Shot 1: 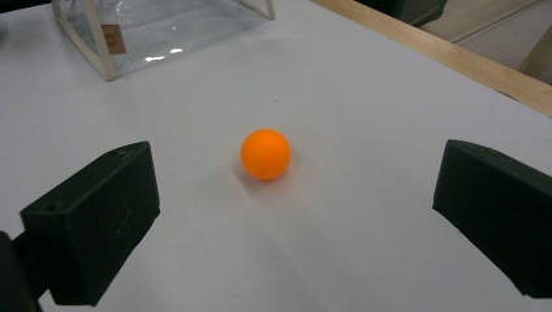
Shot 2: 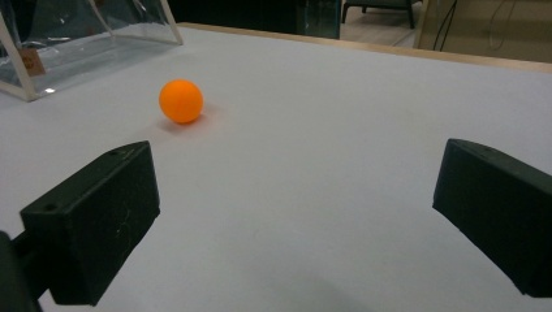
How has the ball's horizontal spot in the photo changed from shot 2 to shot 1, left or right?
Right

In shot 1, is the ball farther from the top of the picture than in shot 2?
Yes

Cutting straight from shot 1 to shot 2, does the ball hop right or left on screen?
Left

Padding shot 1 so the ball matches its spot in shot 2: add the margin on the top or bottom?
Bottom

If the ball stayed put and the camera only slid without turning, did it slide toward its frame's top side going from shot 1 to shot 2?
No

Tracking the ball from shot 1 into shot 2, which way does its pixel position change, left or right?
Left

